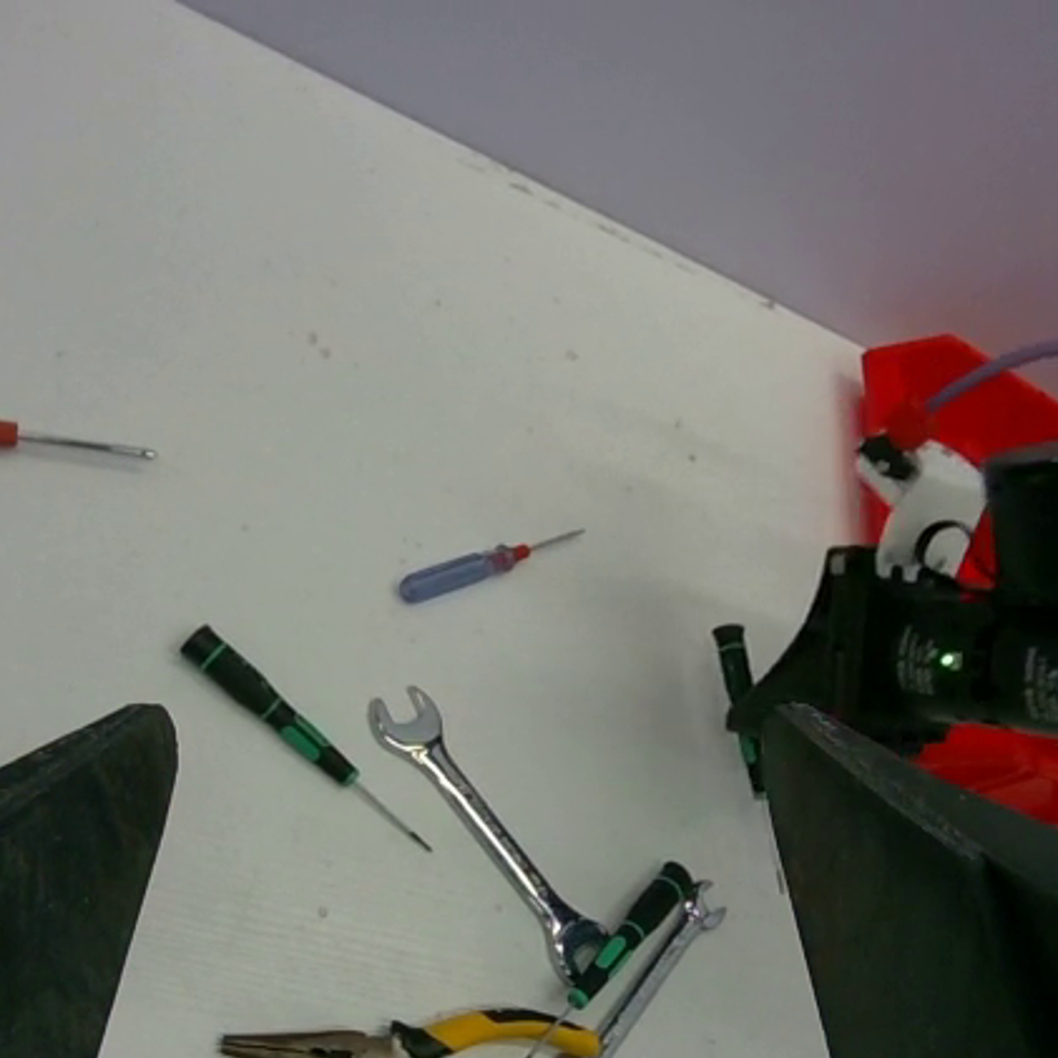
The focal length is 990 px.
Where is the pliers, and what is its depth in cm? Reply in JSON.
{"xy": [327, 1056], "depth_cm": 39.1}
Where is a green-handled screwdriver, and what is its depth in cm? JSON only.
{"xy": [204, 652], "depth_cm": 43.3}
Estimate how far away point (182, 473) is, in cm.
48.2
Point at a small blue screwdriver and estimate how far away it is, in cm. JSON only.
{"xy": [438, 579], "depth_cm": 51.6}
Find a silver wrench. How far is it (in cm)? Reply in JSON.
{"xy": [579, 936], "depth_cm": 46.9}
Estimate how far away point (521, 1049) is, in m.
0.435
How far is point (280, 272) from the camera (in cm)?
56.9
